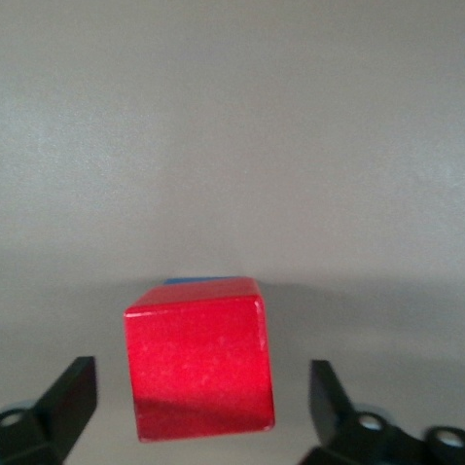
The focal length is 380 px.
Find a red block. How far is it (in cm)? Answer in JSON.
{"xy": [198, 358], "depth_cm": 13.5}
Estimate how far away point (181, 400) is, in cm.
13.5
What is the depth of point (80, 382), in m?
0.134
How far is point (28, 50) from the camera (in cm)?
22.4
